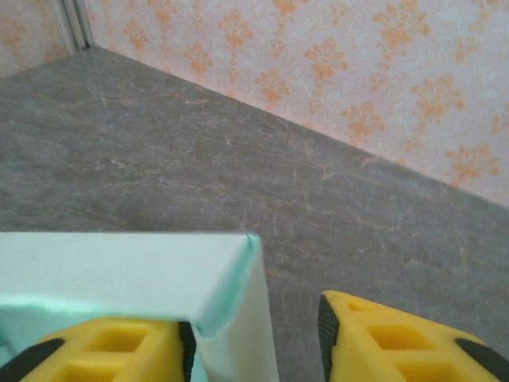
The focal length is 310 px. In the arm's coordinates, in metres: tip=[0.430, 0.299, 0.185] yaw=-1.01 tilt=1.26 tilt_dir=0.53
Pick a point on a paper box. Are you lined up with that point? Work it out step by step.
Paper box: at (119, 267)
Going straight down, the gripper lands at: (258, 305)
Gap right in the image ≈ -0.042 m
Gap up in the image ≈ 0.006 m
Image right, in the arm's axes = (cos(yaw), sin(yaw)) = (cos(-1.01), sin(-1.01)) = (0.532, -0.847)
Image up, in the arm's axes = (-sin(yaw), cos(yaw)) = (0.847, 0.532)
Move = gap right × image right + gap up × image up = -0.042 × (0.532, -0.847) + 0.006 × (0.847, 0.532) = (-0.017, 0.039) m
Goal = tip + move = (0.430, 0.299) + (-0.017, 0.039) = (0.413, 0.338) m
Distance to move = √((-0.017)² + 0.039²) = 0.043 m
Lined up (within 0.02 m)? 0.043 ≥ 0.02, so no
